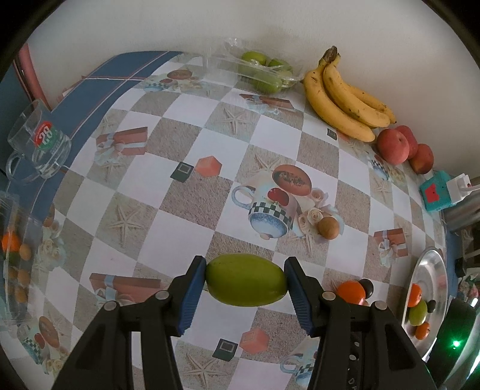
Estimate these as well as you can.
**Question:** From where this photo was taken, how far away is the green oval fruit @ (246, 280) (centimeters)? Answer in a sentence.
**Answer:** The green oval fruit @ (246, 280) sits 10.1 cm from the camera.

